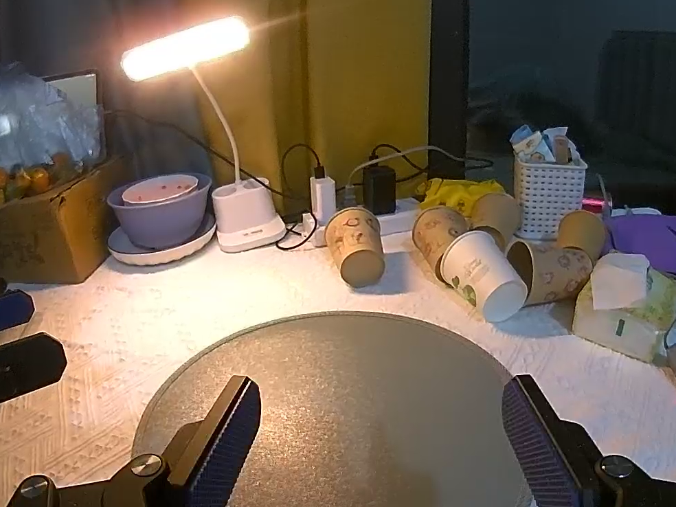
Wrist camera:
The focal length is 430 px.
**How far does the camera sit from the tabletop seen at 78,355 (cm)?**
36.2 centimeters

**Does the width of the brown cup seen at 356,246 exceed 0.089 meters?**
No

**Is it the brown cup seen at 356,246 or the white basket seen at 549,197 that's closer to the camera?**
The brown cup

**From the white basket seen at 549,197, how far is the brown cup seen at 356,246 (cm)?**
29.4 centimeters

